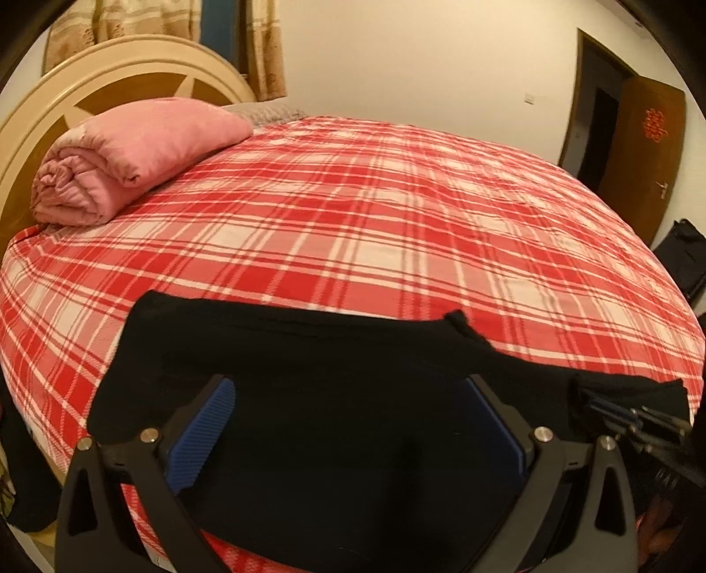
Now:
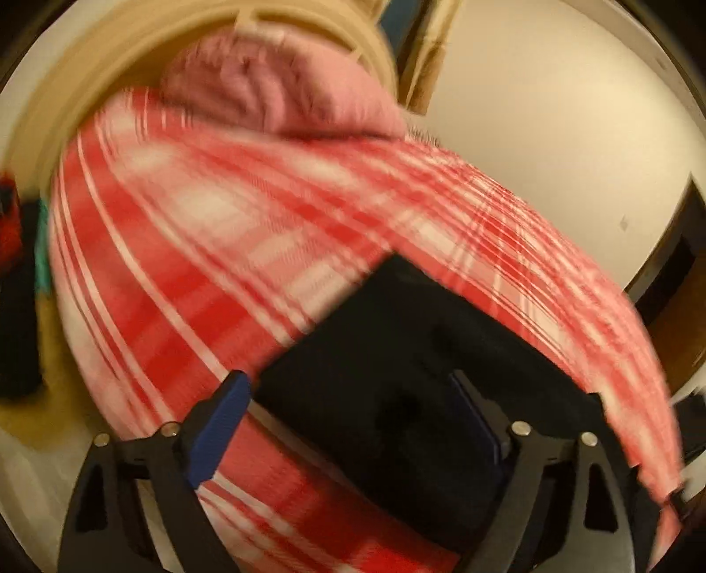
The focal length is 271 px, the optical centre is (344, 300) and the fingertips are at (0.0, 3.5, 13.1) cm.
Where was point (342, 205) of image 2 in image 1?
[146, 256]
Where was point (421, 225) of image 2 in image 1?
[217, 230]
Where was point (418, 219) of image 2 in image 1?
[217, 226]
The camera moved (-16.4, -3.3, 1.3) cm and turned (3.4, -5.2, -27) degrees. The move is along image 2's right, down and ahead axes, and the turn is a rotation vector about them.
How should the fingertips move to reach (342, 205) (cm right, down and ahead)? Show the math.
Match in image 1: (146, 256)
Lens distortion: too large to triangulate
Depth by eye ≈ 26.3 cm
Right of the camera ≈ -0.2 cm
Down from the camera ≈ -9.7 cm
Offset = (right, down, depth) - fingertips = (-0.2, -9.7, 26.3) - (0.0, 3.5, 13.1) = (-0.2, -13.2, 13.2) cm
Between the fingers? no
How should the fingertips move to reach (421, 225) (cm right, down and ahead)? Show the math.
Match in image 1: (217, 230)
Lens distortion: too large to triangulate
Depth by eye ≈ 29.6 cm
Right of the camera ≈ 8.9 cm
Down from the camera ≈ -8.8 cm
Offset = (right, down, depth) - fingertips = (8.9, -8.8, 29.6) - (0.0, 3.5, 13.1) = (8.9, -12.3, 16.5) cm
Between the fingers? no
